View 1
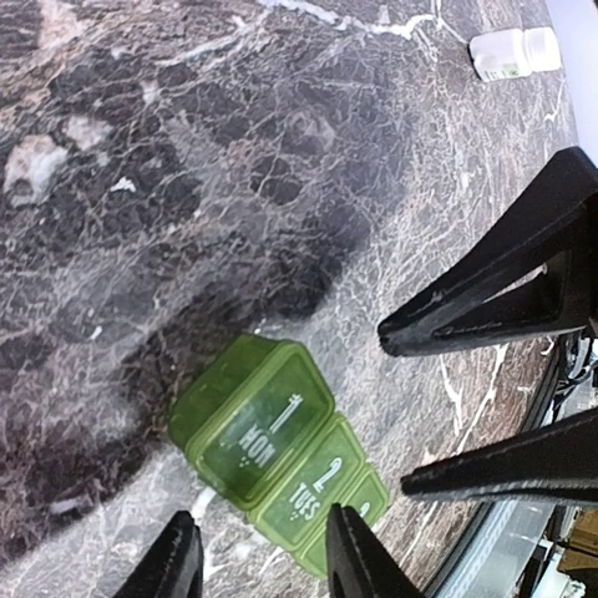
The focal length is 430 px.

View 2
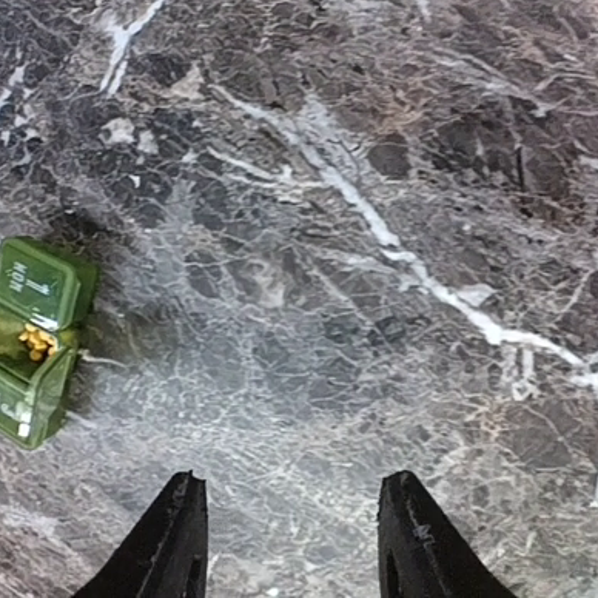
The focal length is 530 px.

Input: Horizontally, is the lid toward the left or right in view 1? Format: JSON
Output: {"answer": "right"}
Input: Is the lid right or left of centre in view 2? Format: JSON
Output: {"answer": "left"}
